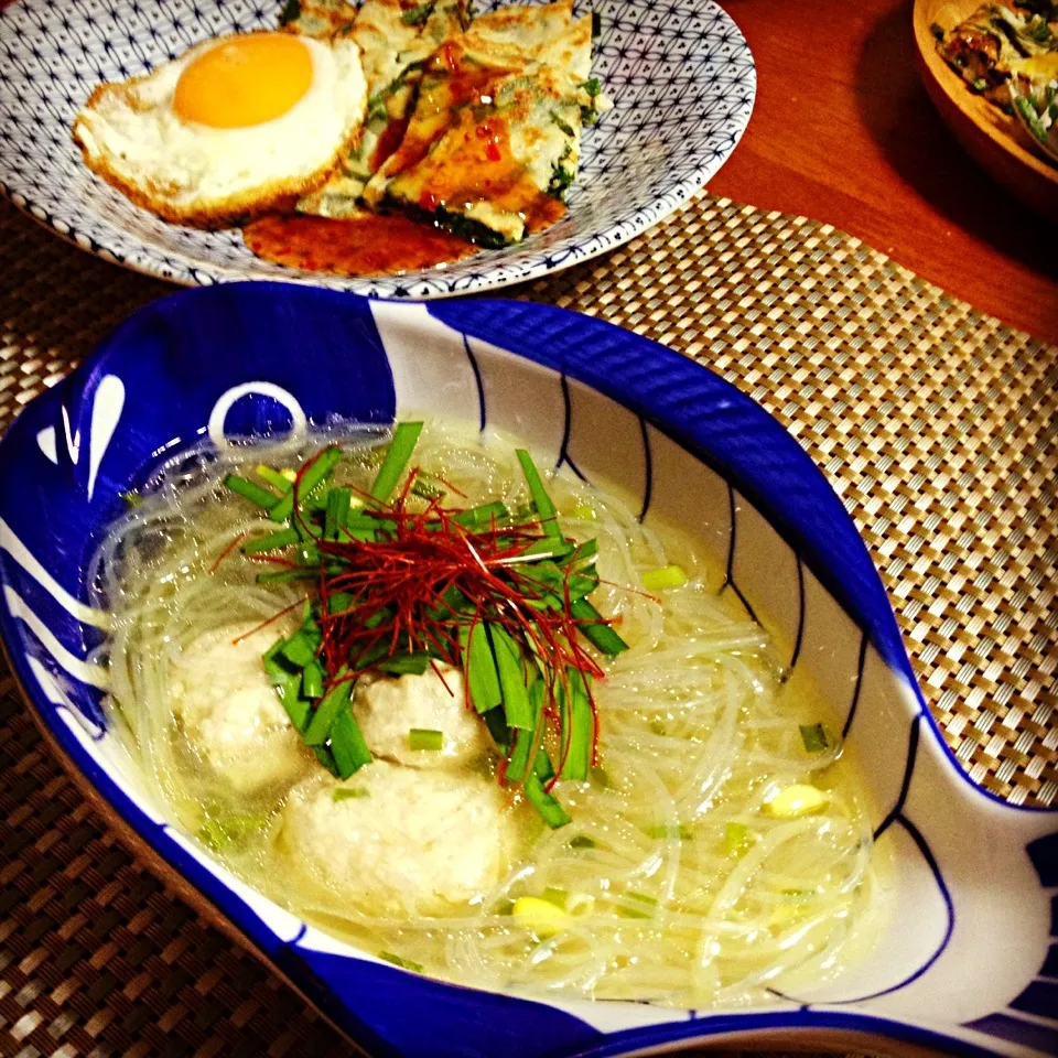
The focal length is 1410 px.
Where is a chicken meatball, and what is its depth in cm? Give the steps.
Position in the image: (400, 838)
Edges: (279, 838), (517, 840)
Span in the image = sqrt((517 - 279)^2 + (840 - 838)^2) = 238 px
True span: about 4.4 cm
Distance = focal length * true span / span in the image = 1410 * 4.4 / 238 = 26.1 cm
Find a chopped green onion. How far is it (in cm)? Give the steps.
Position in the image: (576, 727)
Edges: (573, 668), (579, 781)
Span in the image = sqrt((579 - 573)^2 + (781 - 668)^2) = 113 px
True span: about 2.3 cm
Distance = focal length * true span / span in the image = 1410 * 2.3 / 113 = 28.7 cm
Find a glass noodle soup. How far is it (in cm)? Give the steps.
Position in the image: (450, 780)
Edges: (108, 538), (874, 918)
Span in the image = sqrt((874 - 108)^2 + (918 - 538)^2) = 855 px
True span: about 16.9 cm
Distance = focal length * true span / span in the image = 1410 * 16.9 / 855 = 27.9 cm
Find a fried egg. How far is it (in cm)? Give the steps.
Position in the image: (228, 127)
Edges: (85, 160), (365, 92)
Span in the image = sqrt((365 - 85)^2 + (160 - 92)^2) = 288 px
True span: about 9.7 cm
Distance = focal length * true span / span in the image = 1410 * 9.7 / 288 = 47.5 cm
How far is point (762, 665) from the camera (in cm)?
28.7
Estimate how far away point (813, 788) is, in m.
0.270
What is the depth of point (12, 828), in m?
0.292
